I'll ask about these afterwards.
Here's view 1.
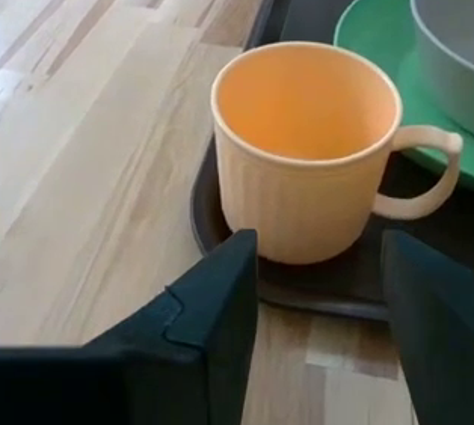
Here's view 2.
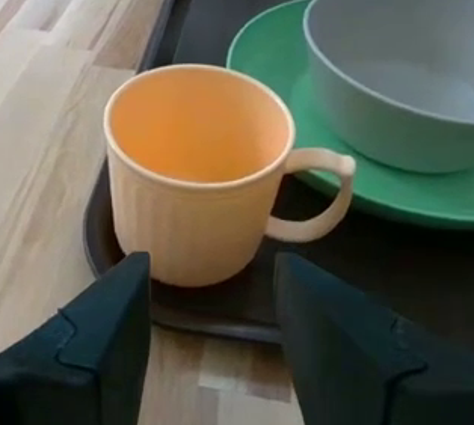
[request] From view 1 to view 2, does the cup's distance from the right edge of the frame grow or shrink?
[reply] grow
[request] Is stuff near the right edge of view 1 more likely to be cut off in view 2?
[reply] no
